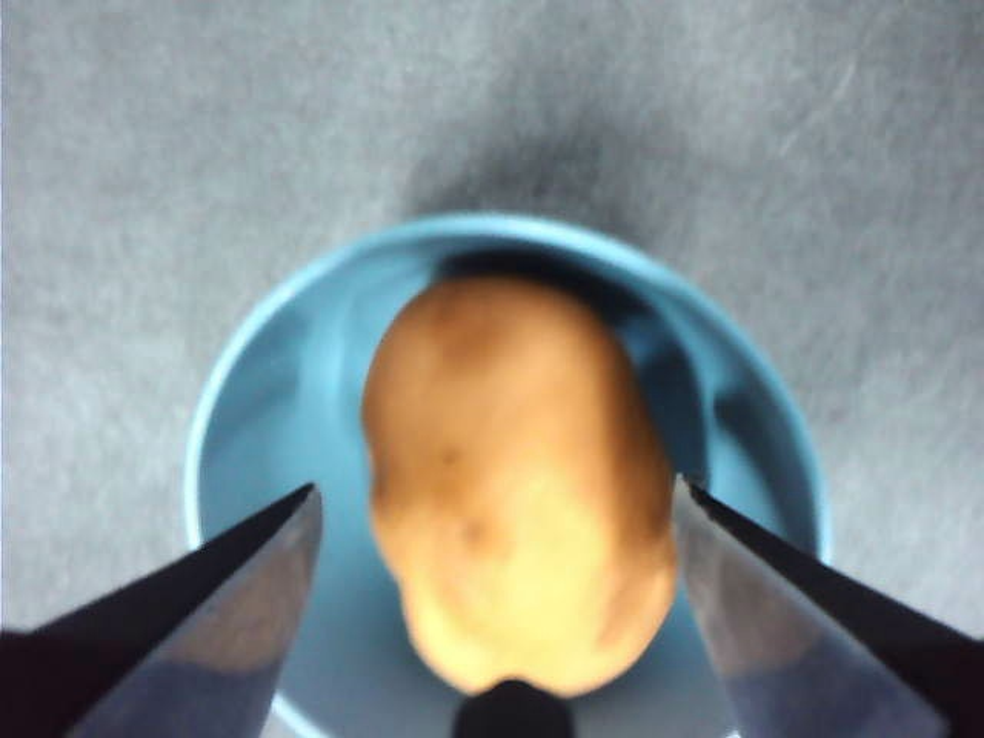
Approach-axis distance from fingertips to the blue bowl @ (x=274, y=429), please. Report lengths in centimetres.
That'd be 2.6 centimetres.
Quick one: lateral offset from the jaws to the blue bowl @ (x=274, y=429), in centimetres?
For the blue bowl @ (x=274, y=429): 5.2 centimetres to the left.
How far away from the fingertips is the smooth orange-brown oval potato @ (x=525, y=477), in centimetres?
approx 0.9 centimetres
